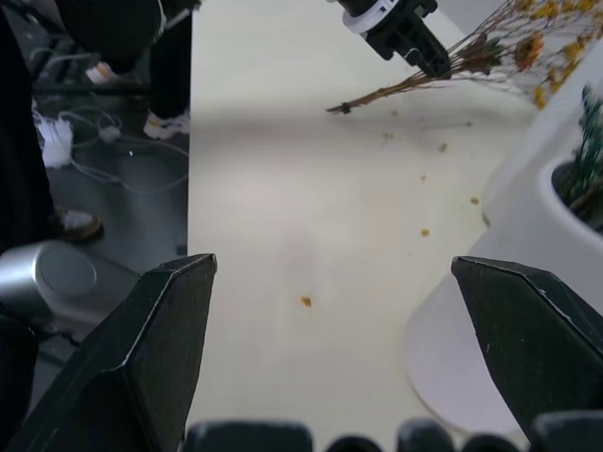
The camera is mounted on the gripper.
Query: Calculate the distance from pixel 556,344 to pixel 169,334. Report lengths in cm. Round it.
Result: approx. 7 centimetres
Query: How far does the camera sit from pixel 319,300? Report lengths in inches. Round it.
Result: approx. 10 inches
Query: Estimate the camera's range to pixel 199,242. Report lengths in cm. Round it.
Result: approx. 28 centimetres
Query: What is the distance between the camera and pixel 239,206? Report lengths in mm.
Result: approx. 307 millimetres
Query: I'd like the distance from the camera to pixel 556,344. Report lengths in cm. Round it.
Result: approx. 7 centimetres
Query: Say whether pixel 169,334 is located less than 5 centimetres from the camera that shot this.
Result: no
